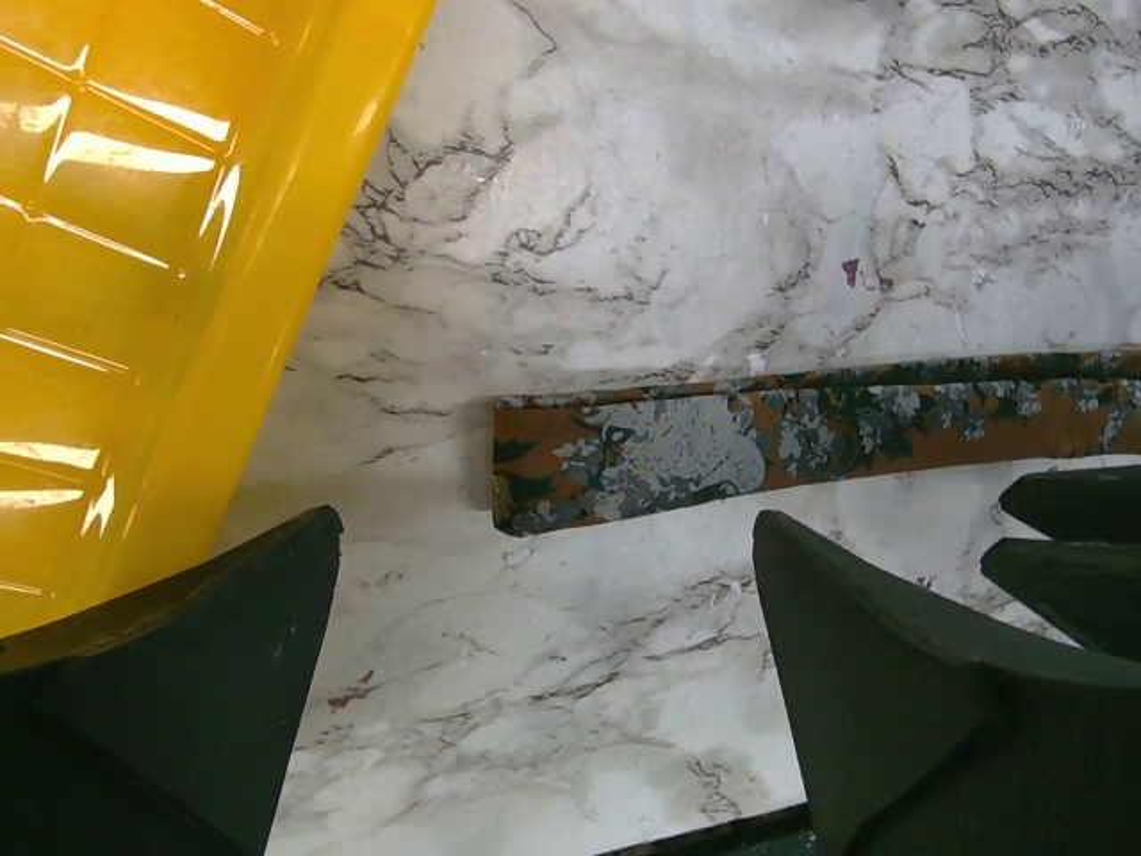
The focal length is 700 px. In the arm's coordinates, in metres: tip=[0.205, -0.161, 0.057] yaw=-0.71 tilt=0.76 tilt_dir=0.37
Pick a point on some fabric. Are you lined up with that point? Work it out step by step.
Fabric: pixel (583, 459)
Going straight down, the gripper lands at: (496, 484)
Gap right in the image ≈ 0.023 m
Gap up in the image ≈ 0.005 m
Image right, in the arm's axes = (cos(yaw), sin(yaw)) = (cos(-0.71), sin(-0.71)) = (0.758, -0.652)
Image up, in the arm's axes = (-sin(yaw), cos(yaw)) = (0.652, 0.758)
Move = gap right × image right + gap up × image up = 0.023 × (0.758, -0.652) + 0.005 × (0.652, 0.758) = (0.021, -0.011) m
Target = tip + move = (0.205, -0.161) + (0.021, -0.011) = (0.226, -0.172) m
Length of the move = √(0.021² + (-0.011)²) = 0.024 m
Lined up (within 0.02 m)? 0.024 ≥ 0.02, so no
